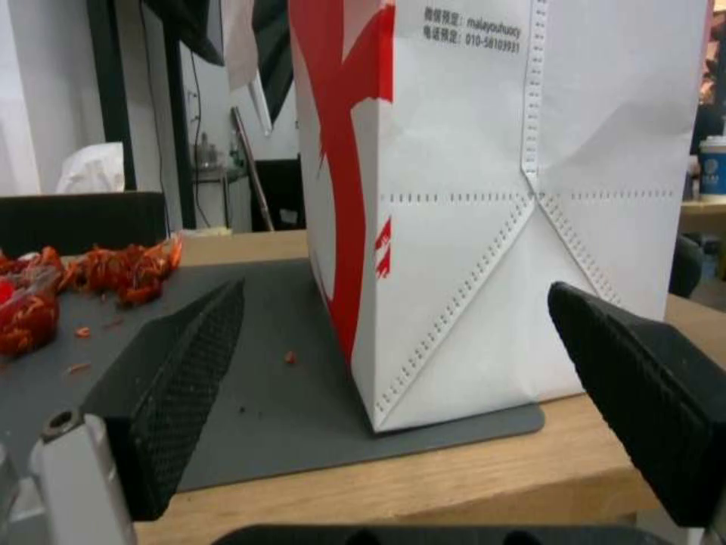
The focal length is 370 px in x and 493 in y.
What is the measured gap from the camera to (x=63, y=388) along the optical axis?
25.9 centimetres

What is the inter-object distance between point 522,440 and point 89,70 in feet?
3.42

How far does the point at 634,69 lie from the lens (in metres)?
0.20

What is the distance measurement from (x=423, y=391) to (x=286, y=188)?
8.558ft

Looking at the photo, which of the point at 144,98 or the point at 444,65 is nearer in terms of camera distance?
the point at 444,65

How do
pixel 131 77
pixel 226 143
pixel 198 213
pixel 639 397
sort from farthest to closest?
pixel 226 143 → pixel 198 213 → pixel 131 77 → pixel 639 397

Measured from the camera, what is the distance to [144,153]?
3.337 feet

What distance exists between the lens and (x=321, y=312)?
0.37 metres

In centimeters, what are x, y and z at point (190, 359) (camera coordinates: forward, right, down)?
(8.9, -4.2, 1.5)

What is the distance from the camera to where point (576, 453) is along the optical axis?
195mm

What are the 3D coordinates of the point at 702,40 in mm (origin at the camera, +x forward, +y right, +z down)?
(205, 188, -98)

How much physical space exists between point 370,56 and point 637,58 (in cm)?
14.8

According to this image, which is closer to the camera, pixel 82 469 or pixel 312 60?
pixel 82 469

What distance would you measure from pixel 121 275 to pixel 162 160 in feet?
2.80

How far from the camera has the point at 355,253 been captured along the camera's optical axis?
0.21 metres

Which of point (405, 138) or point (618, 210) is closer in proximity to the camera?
point (405, 138)

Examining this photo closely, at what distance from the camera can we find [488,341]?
0.683ft

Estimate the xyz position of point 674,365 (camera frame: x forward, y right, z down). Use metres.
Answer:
(0.080, 0.067, 0.015)

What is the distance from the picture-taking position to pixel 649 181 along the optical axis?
21.7cm

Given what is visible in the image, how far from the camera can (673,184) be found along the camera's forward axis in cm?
22.1

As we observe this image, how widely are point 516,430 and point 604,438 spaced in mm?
48

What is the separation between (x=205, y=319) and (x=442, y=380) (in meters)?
0.14

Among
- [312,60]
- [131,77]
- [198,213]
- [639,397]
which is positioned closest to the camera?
[639,397]
